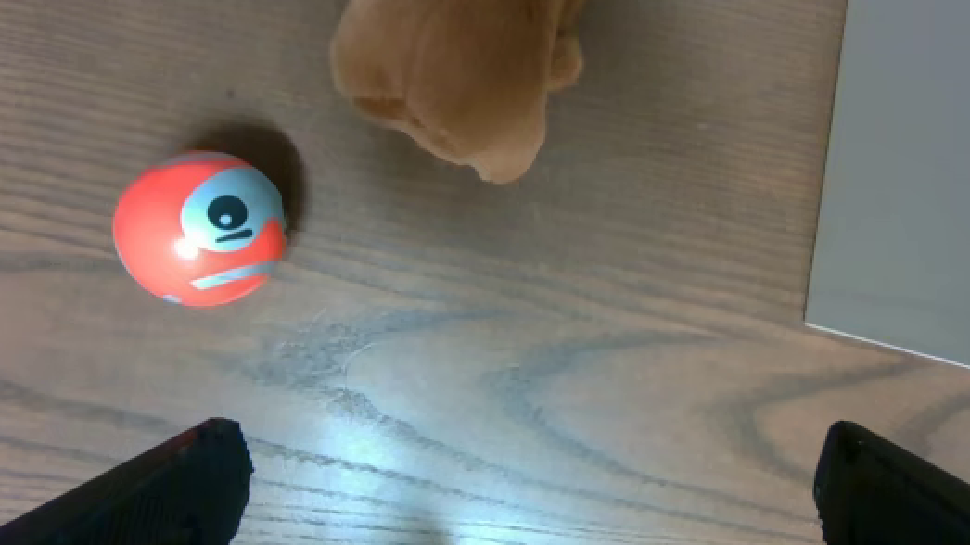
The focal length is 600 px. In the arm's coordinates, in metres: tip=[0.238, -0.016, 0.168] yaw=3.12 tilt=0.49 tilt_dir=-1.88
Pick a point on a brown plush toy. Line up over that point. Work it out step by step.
Brown plush toy: pixel (455, 47)
Where the gripper would land: (465, 316)
Gap right in the picture: about -0.008 m
Gap up in the picture: about 0.098 m
Picture right, in the arm's axes = (cos(yaw), sin(yaw)) = (cos(3.12), sin(3.12)) = (-1.000, 0.022)
Picture up, in the arm's axes = (-sin(yaw), cos(yaw)) = (-0.022, -1.000)
Move = gap right * picture right + gap up * picture up = -0.008 * (-1.000, 0.022) + 0.098 * (-0.022, -1.000) = (0.006, -0.098) m
Goal = tip + move = (0.238, -0.016) + (0.006, -0.098) = (0.244, -0.114) m
Distance to move = sqrt(0.006^2 + (-0.098)^2) = 0.098 m
Lined up to begin with (within 0.02 m)? 0.098 >= 0.02, so no
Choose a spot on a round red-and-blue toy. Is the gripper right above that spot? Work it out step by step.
Round red-and-blue toy: pixel (199, 210)
Where the gripper would land: (465, 316)
Gap right in the picture: about -0.095 m
Gap up in the picture: about 0.043 m
Picture right, in the arm's axes = (cos(yaw), sin(yaw)) = (cos(3.12), sin(3.12)) = (-1.000, 0.022)
Picture up, in the arm's axes = (-sin(yaw), cos(yaw)) = (-0.022, -1.000)
Move = gap right * picture right + gap up * picture up = -0.095 * (-1.000, 0.022) + 0.043 * (-0.022, -1.000) = (0.094, -0.045) m
Goal = tip + move = (0.238, -0.016) + (0.094, -0.045) = (0.332, -0.061) m
Distance to move = sqrt(0.094^2 + (-0.045)^2) = 0.104 m
Lined up (within 0.02 m)? 0.104 >= 0.02, so no
